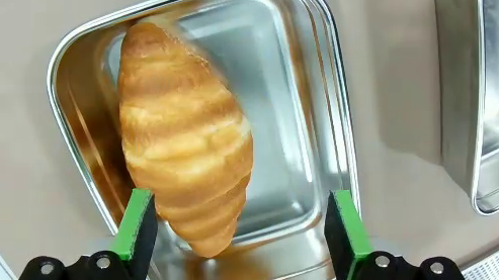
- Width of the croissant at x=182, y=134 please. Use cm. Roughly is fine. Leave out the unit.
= 7
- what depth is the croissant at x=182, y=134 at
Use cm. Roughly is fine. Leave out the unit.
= 17
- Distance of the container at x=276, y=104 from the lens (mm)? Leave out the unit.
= 217
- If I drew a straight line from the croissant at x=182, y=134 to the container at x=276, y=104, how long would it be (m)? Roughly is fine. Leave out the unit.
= 0.07
